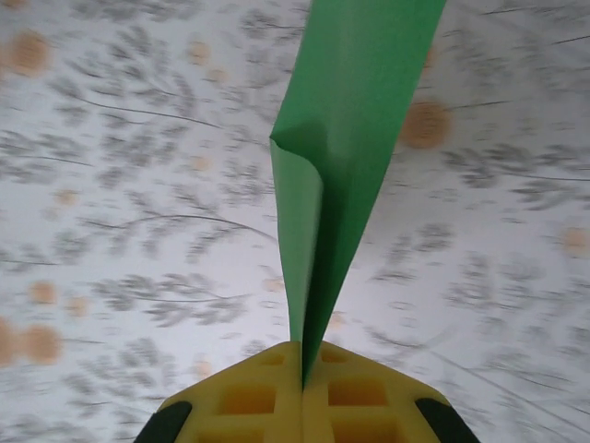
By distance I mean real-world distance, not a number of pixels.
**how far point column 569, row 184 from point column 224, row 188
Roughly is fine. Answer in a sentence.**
The distance of point column 569, row 184 from point column 224, row 188 is about 198 mm.

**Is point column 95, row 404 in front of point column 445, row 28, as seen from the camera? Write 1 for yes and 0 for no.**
0

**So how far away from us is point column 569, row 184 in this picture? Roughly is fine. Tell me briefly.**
Point column 569, row 184 sits 197 mm from the camera.

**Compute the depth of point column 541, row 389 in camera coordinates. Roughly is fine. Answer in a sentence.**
Judging by eye, point column 541, row 389 is 208 mm from the camera.

